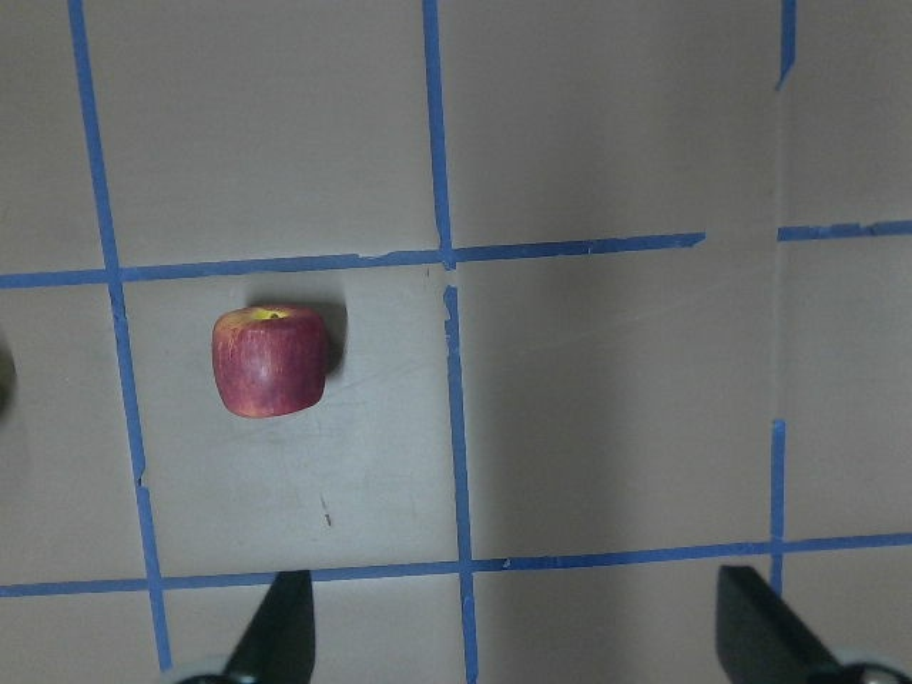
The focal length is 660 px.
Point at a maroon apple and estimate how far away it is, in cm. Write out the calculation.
Location: (271, 349)
Endpoints: (213, 361), (327, 361)
Size in the image = 327 − 213 = 114 px
Real size ≈ 7.2 cm
Depth = focal length × real size ÷ size in the image = 660 × 7.2 ÷ 114 = 41.7 cm
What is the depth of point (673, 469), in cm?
49.8
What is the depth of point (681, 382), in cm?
48.7
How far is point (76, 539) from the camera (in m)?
0.50
